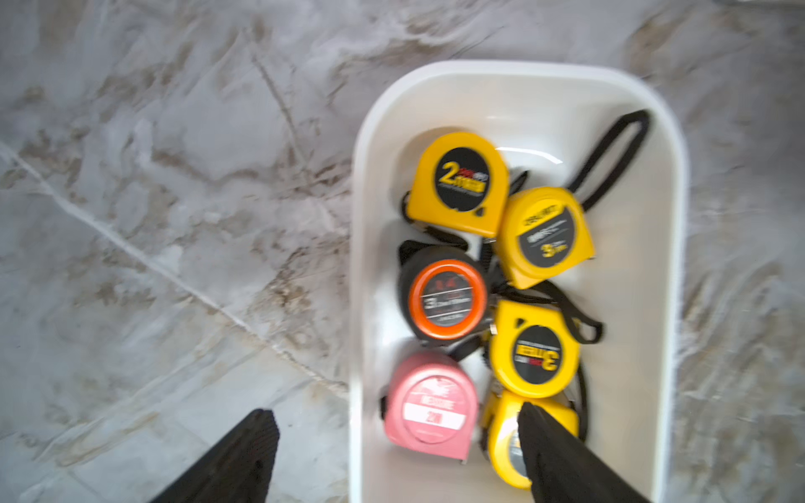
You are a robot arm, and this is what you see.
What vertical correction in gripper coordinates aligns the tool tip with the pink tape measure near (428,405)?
Down 7.0 cm
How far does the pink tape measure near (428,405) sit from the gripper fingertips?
9.4 cm
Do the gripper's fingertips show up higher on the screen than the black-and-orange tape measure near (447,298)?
No
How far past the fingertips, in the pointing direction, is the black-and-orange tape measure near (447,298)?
7.4 cm
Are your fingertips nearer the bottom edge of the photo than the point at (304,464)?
No
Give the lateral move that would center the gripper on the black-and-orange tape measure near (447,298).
Right 2.9 cm
